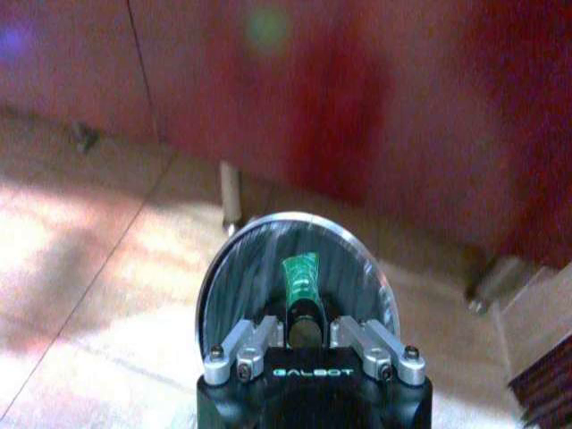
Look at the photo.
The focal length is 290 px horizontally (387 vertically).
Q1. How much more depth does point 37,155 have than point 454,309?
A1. 16.2cm

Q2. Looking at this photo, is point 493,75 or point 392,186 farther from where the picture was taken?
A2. Point 392,186

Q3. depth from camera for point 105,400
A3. 50.8cm

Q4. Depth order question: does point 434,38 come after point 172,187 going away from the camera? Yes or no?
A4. No

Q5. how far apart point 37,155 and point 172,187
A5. 40.2cm

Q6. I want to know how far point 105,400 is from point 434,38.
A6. 66.9cm

